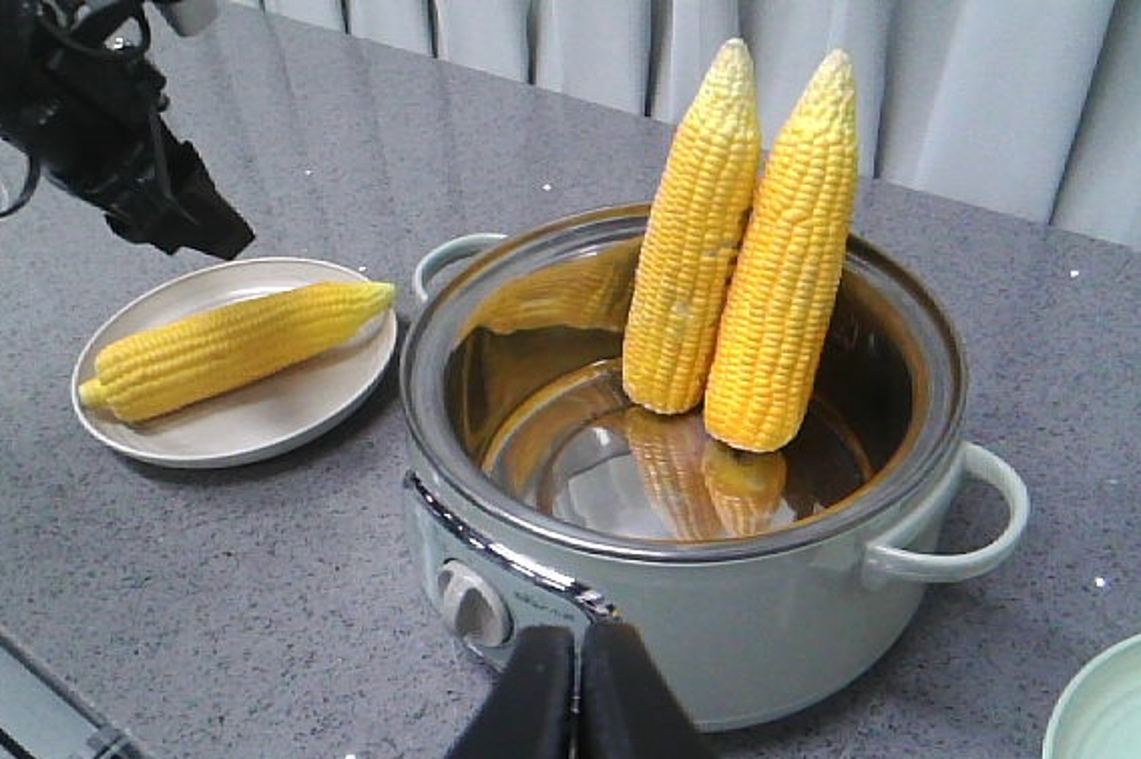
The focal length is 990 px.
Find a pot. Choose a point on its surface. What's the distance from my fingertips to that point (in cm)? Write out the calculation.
Where the fingertips would meet: pixel (580, 697), depth ≈ 12.0 cm
Pot: pixel (806, 531), depth ≈ 35.0 cm
Forward = object depth - fingertip depth = 35.0 - 12.0 = 23.0 cm
Right of the fingertips ≈ 8.0 cm
Down from the fingertips ≈ -0.2 cm
Total distance = sqrt(forward^2 + right^2 + down^2) = sqrt(23.0^2 + 8.0^2 + (-0.2)^2) = 24.4 cm
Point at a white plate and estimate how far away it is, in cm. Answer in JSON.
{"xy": [280, 412], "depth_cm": 60.4}
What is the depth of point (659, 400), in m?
0.503
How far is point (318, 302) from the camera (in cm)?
60.8
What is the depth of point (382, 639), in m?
0.486
